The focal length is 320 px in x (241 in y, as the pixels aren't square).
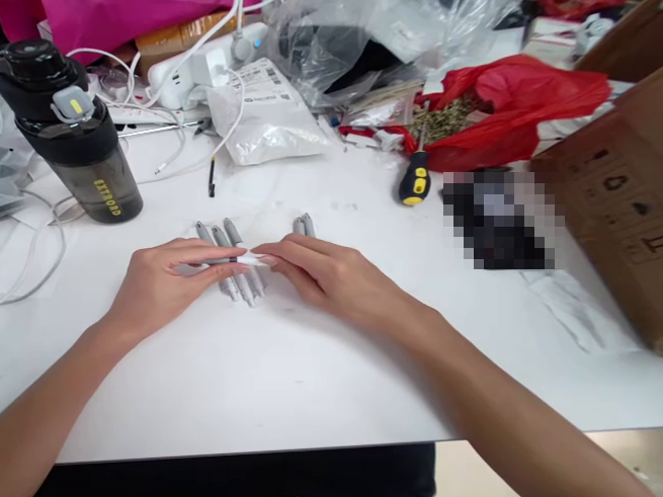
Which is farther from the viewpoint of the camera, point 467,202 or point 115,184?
point 467,202

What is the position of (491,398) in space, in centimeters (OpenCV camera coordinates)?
(12.3, 16.5, 31.3)

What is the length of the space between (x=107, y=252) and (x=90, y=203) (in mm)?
81

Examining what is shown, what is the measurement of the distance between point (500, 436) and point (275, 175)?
1.430ft

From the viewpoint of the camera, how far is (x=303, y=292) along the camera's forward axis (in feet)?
1.00

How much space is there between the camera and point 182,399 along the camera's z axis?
10.54 inches

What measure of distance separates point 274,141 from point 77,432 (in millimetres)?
503

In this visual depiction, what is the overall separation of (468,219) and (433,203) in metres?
0.05

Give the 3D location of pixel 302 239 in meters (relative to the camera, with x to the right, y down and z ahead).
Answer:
(-0.027, -0.010, 0.309)

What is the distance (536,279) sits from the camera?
0.49 meters

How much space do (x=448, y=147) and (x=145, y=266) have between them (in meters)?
0.46

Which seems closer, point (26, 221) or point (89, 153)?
point (89, 153)

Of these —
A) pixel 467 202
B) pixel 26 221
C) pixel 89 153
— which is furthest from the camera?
pixel 467 202

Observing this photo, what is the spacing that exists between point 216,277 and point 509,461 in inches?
12.24

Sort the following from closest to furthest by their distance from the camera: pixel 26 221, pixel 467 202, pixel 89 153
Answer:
1. pixel 89 153
2. pixel 26 221
3. pixel 467 202

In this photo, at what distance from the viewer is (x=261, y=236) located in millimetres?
403

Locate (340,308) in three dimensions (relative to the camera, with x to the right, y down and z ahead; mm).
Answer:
(7, 71, 302)

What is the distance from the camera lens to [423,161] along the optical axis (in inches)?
20.83

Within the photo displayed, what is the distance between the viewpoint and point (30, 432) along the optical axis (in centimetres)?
16.7

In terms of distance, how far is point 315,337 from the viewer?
0.35m

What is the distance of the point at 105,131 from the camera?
24.9 cm

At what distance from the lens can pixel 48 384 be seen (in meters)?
0.18
